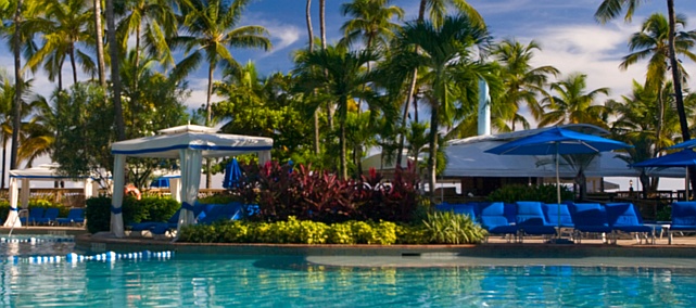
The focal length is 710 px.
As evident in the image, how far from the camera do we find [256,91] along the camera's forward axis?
1378 inches

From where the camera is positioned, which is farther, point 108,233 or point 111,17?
point 111,17

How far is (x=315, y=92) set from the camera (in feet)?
57.9

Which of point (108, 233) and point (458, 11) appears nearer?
point (108, 233)

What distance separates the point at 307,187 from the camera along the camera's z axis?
48.5 feet

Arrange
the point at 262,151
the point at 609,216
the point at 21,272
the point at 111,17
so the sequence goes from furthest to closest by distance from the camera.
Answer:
the point at 111,17 > the point at 262,151 > the point at 609,216 > the point at 21,272

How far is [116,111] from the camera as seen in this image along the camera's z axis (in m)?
19.7

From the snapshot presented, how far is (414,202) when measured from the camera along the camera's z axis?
14820 millimetres

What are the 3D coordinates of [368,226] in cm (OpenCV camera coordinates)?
(41, 142, 1402)

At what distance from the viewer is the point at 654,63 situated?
84.5ft

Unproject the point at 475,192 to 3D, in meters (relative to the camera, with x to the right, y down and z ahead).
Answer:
(5.28, 1.60, 29.61)

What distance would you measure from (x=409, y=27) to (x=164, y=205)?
889 cm

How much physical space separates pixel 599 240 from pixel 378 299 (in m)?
8.56

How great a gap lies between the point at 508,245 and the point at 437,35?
4723 mm

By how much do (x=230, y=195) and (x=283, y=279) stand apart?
18.6ft

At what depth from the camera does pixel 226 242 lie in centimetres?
1440

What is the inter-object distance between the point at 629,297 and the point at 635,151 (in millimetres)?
18574

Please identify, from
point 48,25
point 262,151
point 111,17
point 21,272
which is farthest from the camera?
point 48,25

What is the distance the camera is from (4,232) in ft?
77.3

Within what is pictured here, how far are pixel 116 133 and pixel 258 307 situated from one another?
558 inches

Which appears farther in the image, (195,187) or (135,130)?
(135,130)

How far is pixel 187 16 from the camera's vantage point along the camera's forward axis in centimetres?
3191

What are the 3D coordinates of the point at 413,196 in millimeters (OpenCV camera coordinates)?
(1354, 892, 14812)
